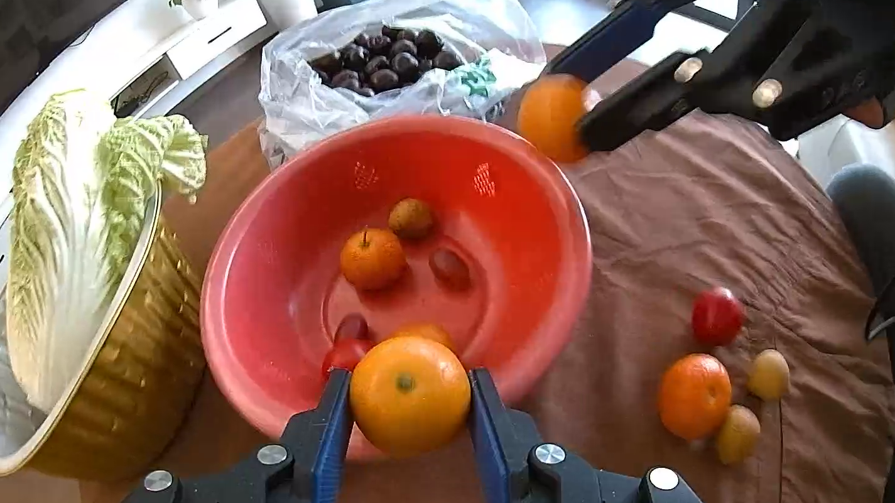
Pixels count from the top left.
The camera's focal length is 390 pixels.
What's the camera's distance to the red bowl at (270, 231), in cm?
22.5 cm

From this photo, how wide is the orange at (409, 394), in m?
0.033 m

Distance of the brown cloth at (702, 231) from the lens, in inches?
7.9 in

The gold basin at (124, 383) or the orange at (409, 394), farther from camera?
The gold basin

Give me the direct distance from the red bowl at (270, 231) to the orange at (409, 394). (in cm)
16.5 cm

